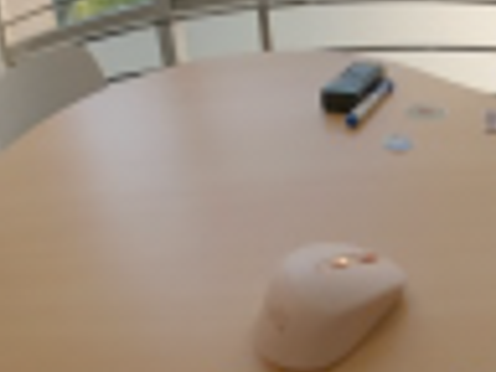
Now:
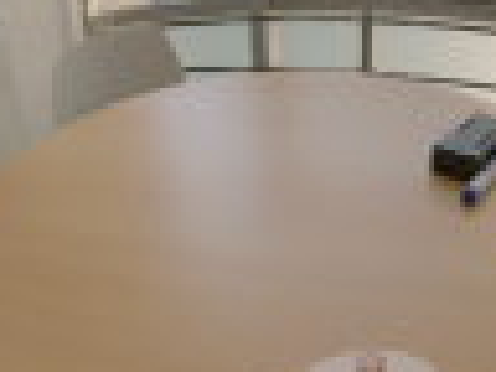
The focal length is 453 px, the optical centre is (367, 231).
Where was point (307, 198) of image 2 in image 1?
[230, 144]
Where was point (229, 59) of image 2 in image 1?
[144, 62]
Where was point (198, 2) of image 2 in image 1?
[106, 16]
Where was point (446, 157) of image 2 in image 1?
[331, 97]
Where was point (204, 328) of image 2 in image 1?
[170, 233]
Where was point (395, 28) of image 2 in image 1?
[290, 10]
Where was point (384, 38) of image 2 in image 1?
[281, 21]
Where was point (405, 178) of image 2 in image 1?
[301, 120]
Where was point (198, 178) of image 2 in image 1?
[144, 147]
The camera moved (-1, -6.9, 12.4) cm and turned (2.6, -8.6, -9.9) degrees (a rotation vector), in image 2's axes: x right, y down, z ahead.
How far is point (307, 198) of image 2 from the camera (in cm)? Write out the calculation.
Same point in image 1: (230, 144)
Lens distortion: too large to triangulate
Estimated depth ≈ 40.9 cm
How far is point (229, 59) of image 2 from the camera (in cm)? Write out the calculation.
Same point in image 1: (144, 62)
Lens distortion: too large to triangulate
Estimated depth ≈ 172.5 cm
